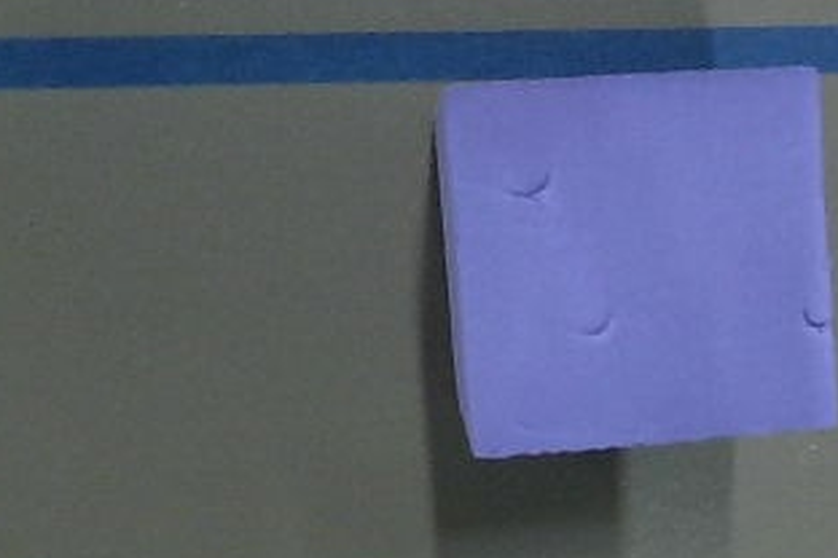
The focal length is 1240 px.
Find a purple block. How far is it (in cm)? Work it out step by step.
Position in the image: (635, 215)
Edge pixels: (448, 272), (826, 248)
Size in the image = sqrt((826 - 448)^2 + (272 - 248)^2) = 379 px
Physical size ≈ 6.2 cm
Distance = focal length * physical size / size in the image = 1240 * 6.2 / 379 = 20.3 cm
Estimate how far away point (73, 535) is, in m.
0.25
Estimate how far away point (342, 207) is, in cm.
25.2
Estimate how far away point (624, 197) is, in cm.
19.8
